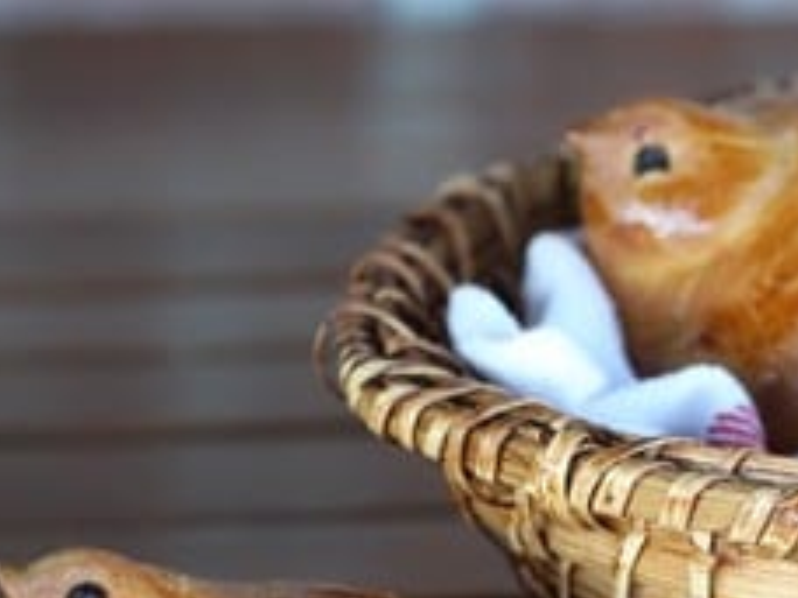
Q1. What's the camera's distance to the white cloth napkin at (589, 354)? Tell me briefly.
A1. 29.1 inches, roughly.

